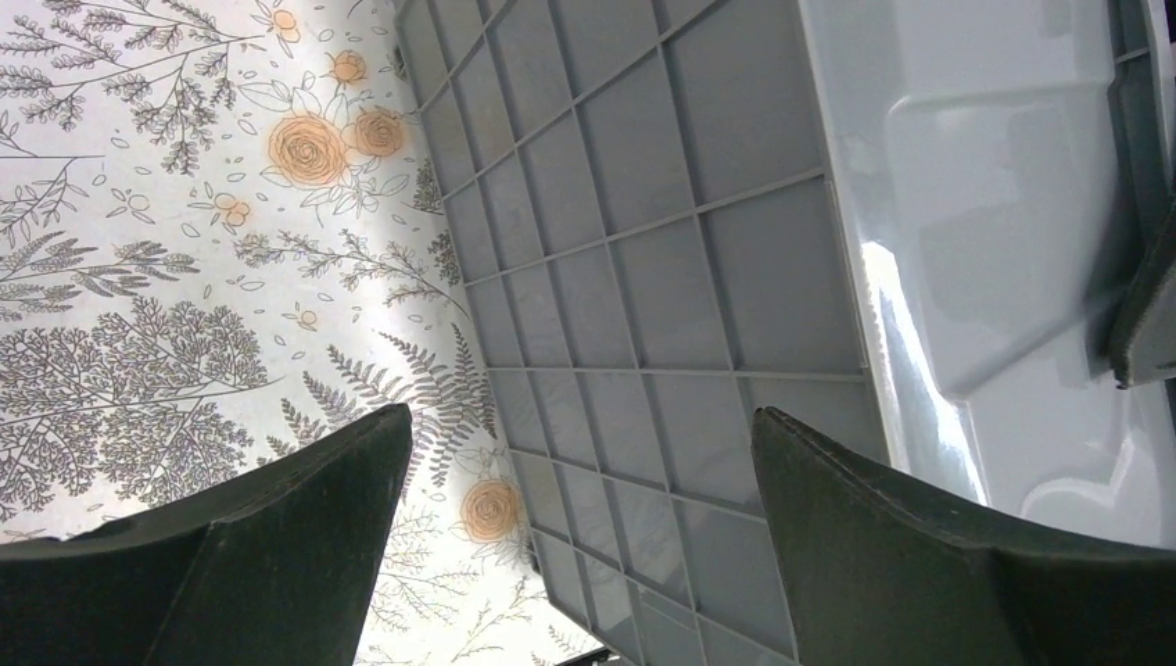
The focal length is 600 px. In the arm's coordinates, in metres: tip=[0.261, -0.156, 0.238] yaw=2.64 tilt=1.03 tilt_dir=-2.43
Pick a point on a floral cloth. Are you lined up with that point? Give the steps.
Floral cloth: at (235, 299)
Spot straight below the gripper: (387, 392)
Gap right in the image ≈ -0.079 m
Gap up in the image ≈ 0.049 m
Image right, in the arm's axes = (cos(yaw), sin(yaw)) = (cos(2.64), sin(2.64)) = (-0.877, 0.481)
Image up, in the arm's axes = (-sin(yaw), cos(yaw)) = (-0.481, -0.877)
Move = gap right * image right + gap up * image up = -0.079 * (-0.877, 0.481) + 0.049 * (-0.481, -0.877) = (0.046, -0.081) m
Target = tip + move = (0.261, -0.156) + (0.046, -0.081) = (0.307, -0.237) m
Distance to move = sqrt(0.046^2 + (-0.081)^2) = 0.093 m
Lined up (within 0.02 m)? 0.093 >= 0.02, so no
